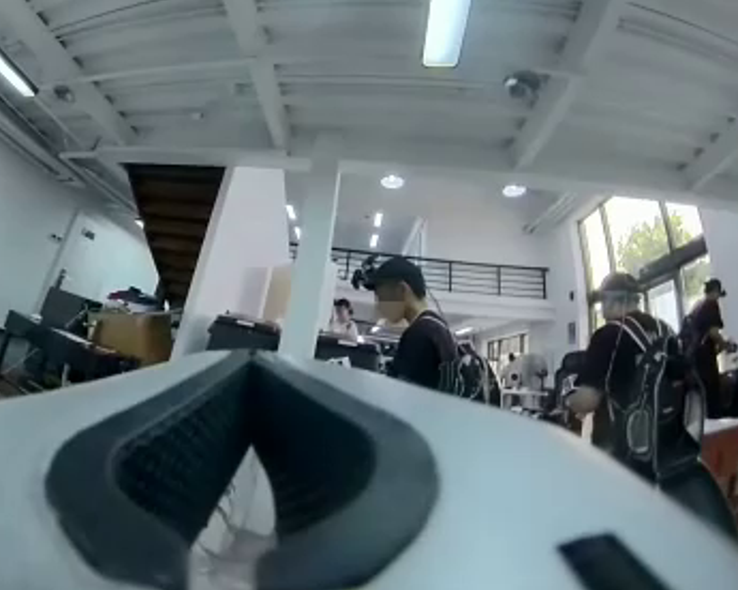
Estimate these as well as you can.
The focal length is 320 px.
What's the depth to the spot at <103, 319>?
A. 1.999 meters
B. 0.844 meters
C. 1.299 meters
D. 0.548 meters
A
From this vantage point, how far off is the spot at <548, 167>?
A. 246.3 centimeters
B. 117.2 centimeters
A
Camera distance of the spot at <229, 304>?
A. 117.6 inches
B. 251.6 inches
A
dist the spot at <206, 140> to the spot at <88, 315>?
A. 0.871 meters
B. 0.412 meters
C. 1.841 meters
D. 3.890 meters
C
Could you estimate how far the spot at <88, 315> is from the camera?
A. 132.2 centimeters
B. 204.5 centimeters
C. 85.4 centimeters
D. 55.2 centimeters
B
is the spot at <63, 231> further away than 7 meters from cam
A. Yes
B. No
B
